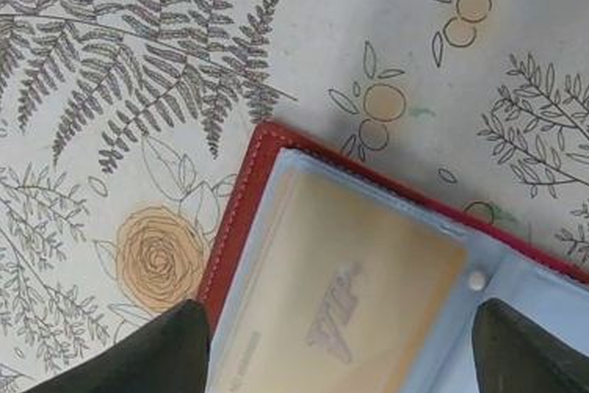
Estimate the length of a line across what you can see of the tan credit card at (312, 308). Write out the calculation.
Physical size ≈ 5.8 cm
Edges: (247, 274), (413, 360)
Size in pixels = √((413 - 247)² + (360 - 274)²) = 187 px
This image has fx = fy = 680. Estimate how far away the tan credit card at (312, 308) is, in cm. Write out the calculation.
Depth = focal length × physical size / size in pixels = 680 × 5.8 / 187 = 21.1 cm
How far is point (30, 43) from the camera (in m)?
0.239
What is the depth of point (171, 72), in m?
0.222
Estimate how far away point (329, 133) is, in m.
0.208
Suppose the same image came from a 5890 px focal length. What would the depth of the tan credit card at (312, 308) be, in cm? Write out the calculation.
Depth = focal length × physical size / size in pixels = 5890 × 5.8 / 187 = 182.7 cm
